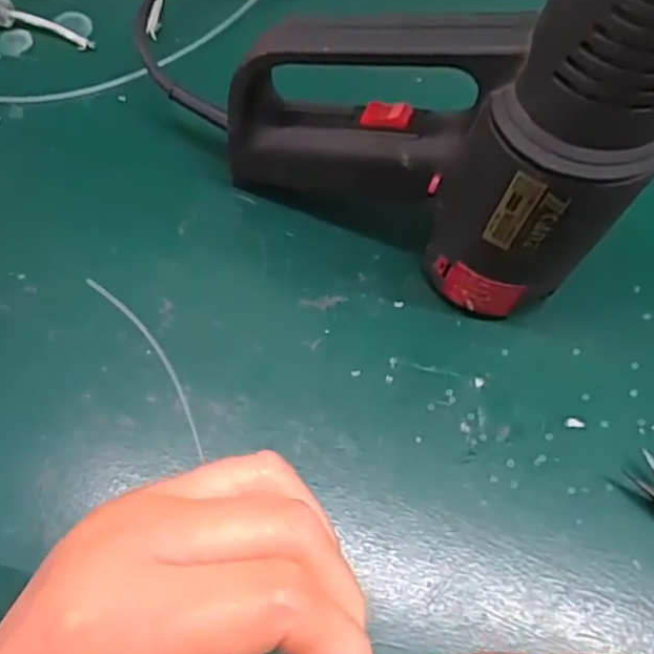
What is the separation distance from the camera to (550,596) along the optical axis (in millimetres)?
286

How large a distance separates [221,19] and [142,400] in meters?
0.263

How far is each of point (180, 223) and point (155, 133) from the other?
2.52 inches

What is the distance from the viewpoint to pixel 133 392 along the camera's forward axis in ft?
0.999

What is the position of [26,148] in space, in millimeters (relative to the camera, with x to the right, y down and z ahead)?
(-176, -104, 362)

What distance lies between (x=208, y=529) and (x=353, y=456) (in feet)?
0.563

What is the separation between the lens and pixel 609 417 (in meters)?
0.328

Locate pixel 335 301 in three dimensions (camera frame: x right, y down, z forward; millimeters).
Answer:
(2, -12, 342)

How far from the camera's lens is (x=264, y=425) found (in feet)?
1.004

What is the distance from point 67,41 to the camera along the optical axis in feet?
1.317

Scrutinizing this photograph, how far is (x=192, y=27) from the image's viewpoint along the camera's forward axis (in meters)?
0.418

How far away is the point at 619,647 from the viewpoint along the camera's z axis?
0.914ft

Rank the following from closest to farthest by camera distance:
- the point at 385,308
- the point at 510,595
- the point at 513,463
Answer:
the point at 510,595
the point at 513,463
the point at 385,308

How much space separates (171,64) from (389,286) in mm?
198

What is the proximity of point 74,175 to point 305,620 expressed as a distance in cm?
30.7

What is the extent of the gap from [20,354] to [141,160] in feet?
0.443

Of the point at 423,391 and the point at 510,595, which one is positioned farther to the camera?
the point at 423,391

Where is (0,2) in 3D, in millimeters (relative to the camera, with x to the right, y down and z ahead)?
(-210, -206, 404)

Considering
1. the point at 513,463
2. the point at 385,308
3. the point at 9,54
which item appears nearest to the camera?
the point at 513,463

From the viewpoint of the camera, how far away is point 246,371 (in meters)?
0.319

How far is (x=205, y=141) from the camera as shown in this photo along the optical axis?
0.379 metres

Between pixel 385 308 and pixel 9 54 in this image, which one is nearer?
pixel 385 308

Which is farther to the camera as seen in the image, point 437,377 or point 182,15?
point 182,15
